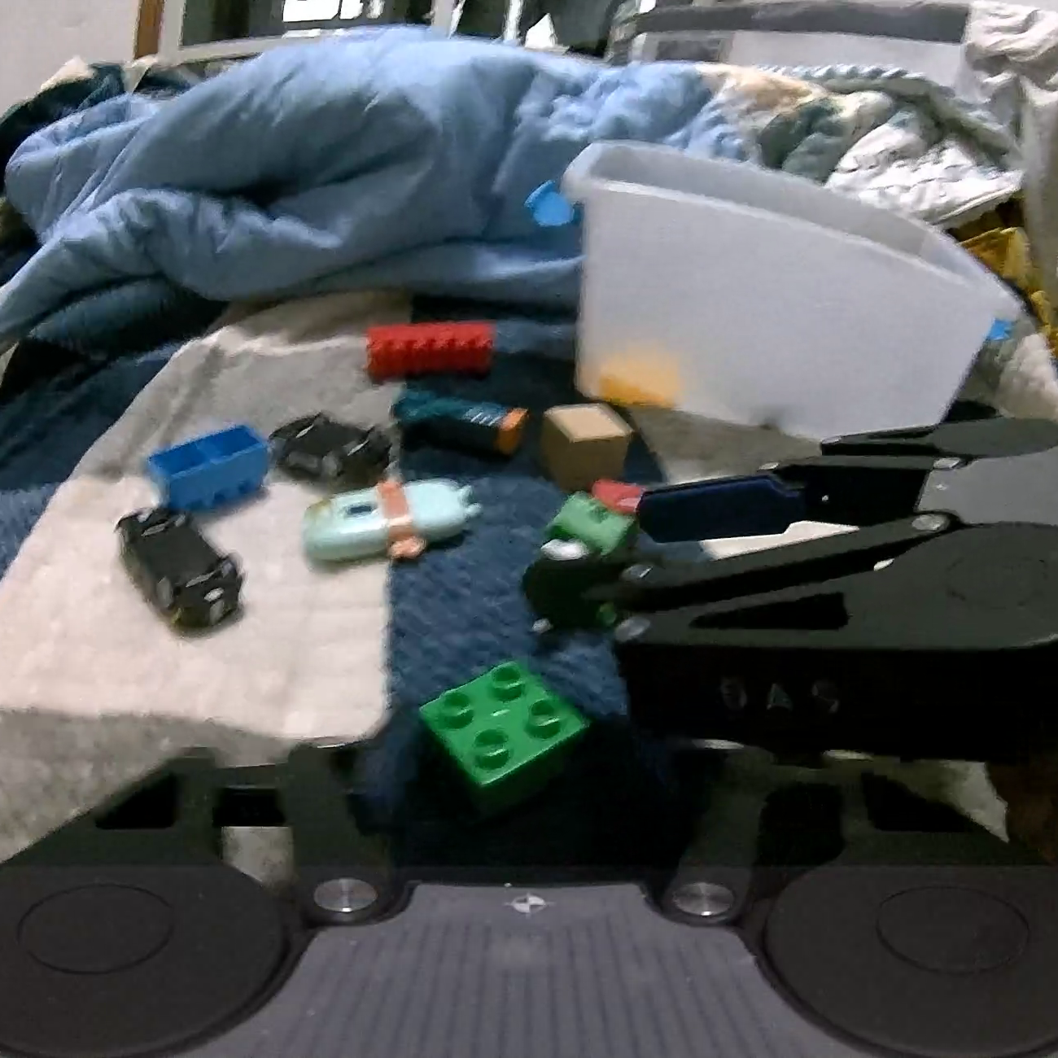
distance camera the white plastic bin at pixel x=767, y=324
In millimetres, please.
290 mm
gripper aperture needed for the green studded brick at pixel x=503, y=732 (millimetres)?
31 mm
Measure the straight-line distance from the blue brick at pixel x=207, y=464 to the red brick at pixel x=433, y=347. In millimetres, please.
156 mm
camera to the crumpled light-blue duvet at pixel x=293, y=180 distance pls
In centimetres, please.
33.3 cm
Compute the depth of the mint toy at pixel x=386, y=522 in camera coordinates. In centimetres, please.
21.3 cm
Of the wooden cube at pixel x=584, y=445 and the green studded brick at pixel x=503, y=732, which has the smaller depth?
The green studded brick
